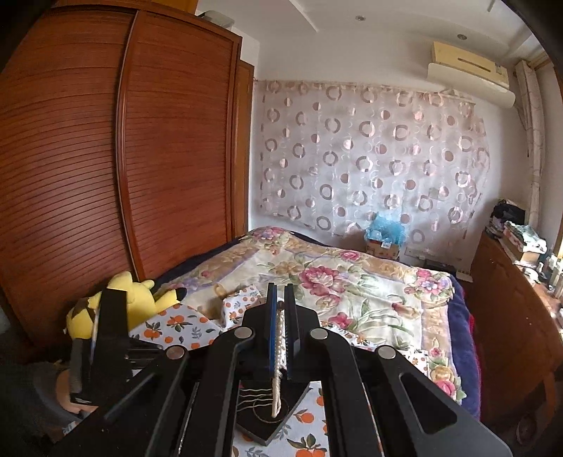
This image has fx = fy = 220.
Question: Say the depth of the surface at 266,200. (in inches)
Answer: roughly 92.9 inches

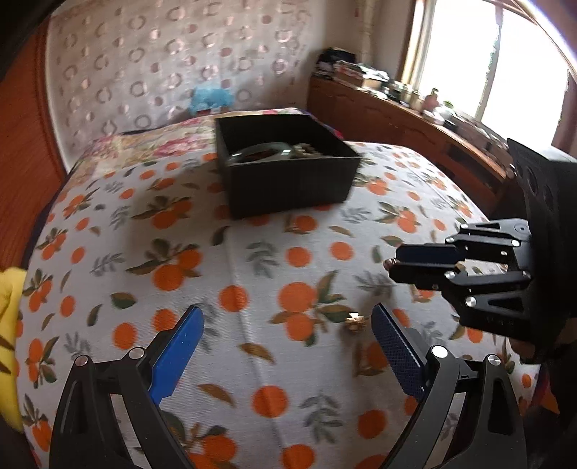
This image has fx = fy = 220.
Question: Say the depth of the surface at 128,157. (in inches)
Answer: roughly 32.3 inches

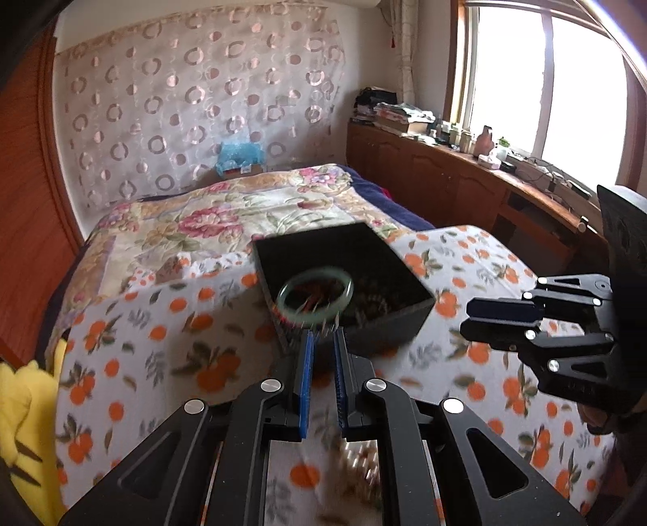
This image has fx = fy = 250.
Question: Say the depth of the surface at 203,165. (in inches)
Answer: roughly 64.8 inches

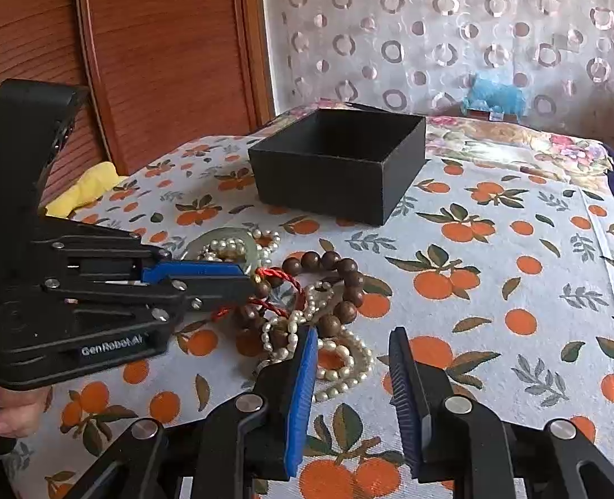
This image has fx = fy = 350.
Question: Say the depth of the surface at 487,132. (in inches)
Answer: roughly 46.1 inches

